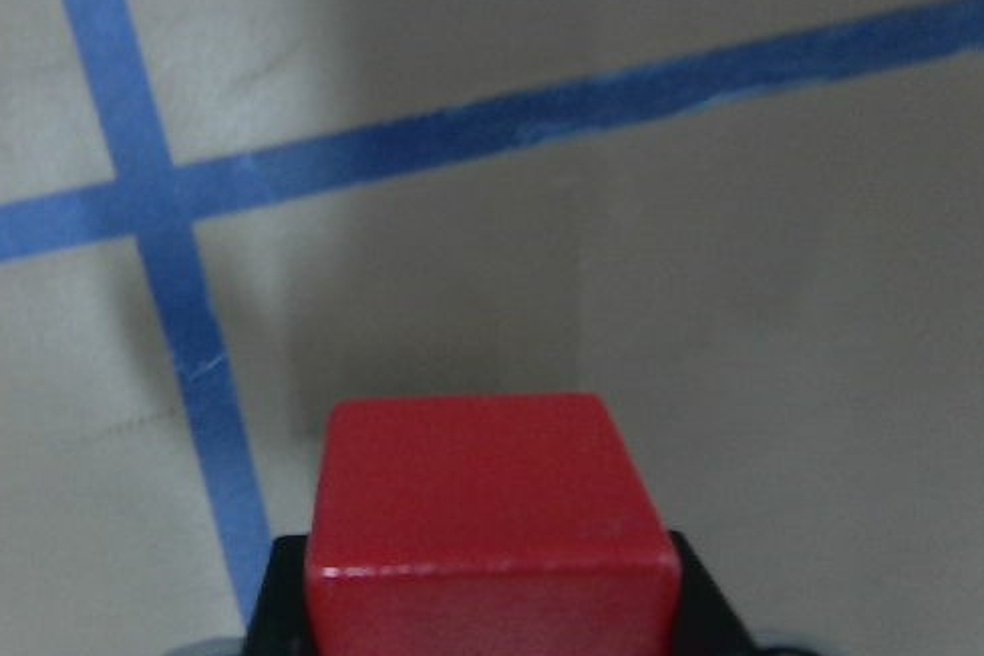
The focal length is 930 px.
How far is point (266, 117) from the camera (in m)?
0.16
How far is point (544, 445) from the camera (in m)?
0.15
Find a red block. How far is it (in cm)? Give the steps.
Position in the image: (494, 572)
Edge pixels: (308, 561), (677, 561)
Span in pixels = 677 - 308 = 369 px
Actual span ≈ 4.8 cm
Distance = focal length * actual span / span in pixels = 930 * 4.8 / 369 = 12.1 cm
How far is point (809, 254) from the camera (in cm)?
17.1
